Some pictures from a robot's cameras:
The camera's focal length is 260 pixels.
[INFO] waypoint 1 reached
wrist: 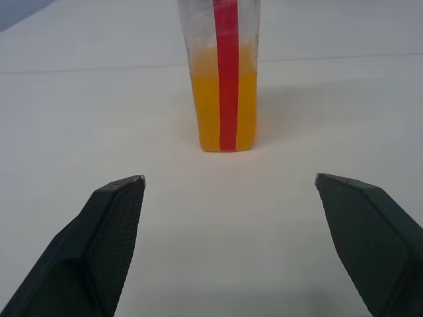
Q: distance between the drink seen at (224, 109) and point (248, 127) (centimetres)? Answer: 2.5 cm
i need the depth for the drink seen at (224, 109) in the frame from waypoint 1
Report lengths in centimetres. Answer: 18.8 cm
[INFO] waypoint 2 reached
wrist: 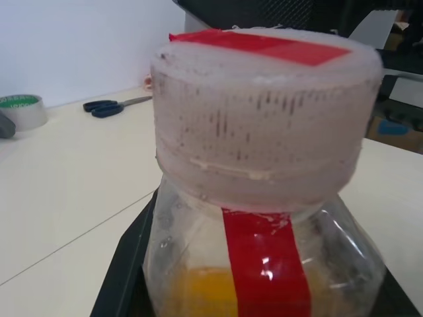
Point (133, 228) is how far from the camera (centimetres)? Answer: 7.2 cm
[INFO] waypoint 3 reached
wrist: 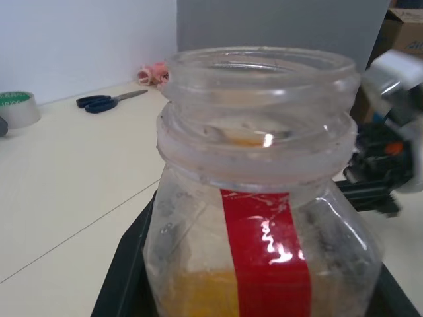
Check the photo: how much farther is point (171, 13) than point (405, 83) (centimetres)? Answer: 64.3 cm
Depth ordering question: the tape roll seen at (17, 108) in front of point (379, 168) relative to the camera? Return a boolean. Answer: False
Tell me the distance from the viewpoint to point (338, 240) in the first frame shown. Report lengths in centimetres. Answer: 8.6 cm
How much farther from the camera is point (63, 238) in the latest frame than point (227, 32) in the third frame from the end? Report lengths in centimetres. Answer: 12.5 cm
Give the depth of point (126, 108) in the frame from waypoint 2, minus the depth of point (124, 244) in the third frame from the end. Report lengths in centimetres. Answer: 53.8 cm
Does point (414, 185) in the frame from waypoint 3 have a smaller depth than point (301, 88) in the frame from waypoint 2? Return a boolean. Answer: False
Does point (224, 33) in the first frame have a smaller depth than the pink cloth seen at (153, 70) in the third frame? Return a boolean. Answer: True
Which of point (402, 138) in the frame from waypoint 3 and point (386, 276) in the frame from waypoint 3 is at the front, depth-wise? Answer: Point (386, 276) in the frame from waypoint 3
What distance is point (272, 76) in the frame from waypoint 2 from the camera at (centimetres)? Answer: 6.4 cm
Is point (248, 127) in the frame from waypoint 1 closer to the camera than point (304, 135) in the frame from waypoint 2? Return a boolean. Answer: False
